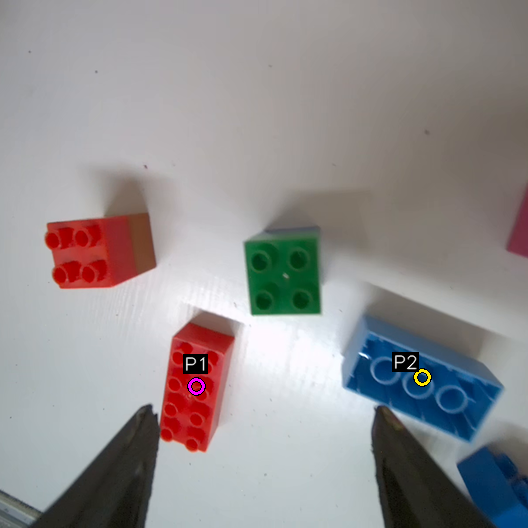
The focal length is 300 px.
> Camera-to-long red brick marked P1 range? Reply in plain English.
6.3 inches from the camera.
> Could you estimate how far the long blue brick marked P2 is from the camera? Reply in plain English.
Roughly 5.5 inches from the viewpoint.
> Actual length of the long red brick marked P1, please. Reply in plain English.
It measures roughly 2.6 inches.
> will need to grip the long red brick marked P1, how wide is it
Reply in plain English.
1.3 inches, roughly.
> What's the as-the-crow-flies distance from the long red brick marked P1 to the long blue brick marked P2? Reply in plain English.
That's roughly 4.5 inches.
